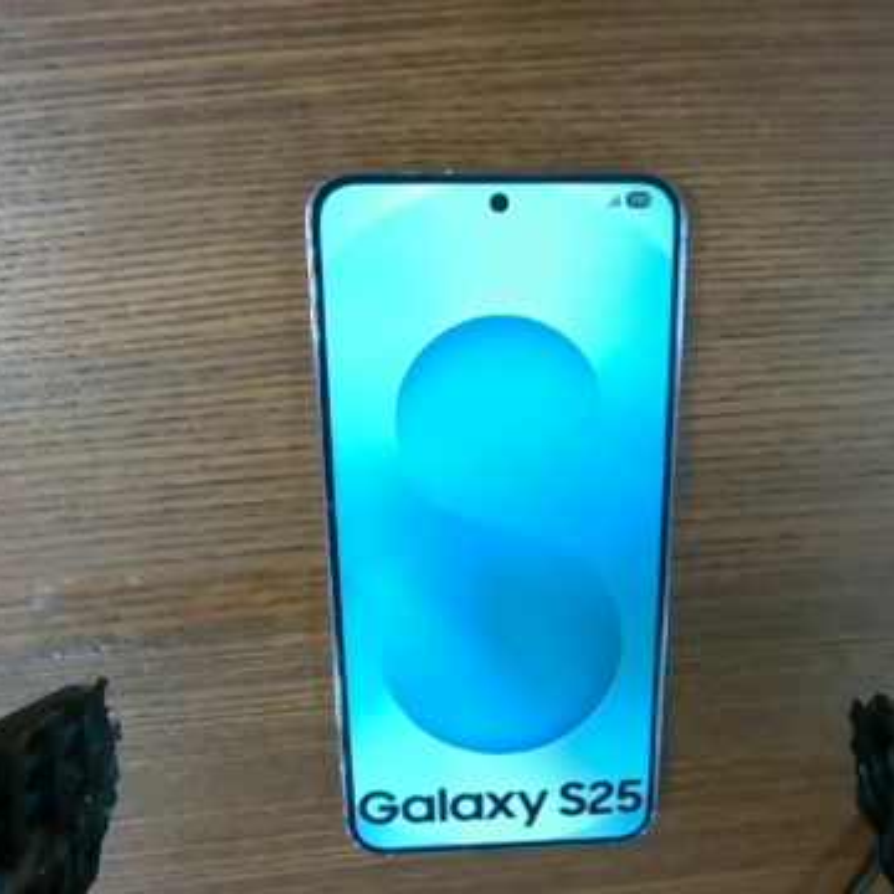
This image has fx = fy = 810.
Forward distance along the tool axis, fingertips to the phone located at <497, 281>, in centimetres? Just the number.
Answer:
8.0
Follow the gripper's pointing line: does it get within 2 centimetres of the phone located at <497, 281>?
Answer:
No.
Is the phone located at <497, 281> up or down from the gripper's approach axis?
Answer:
up
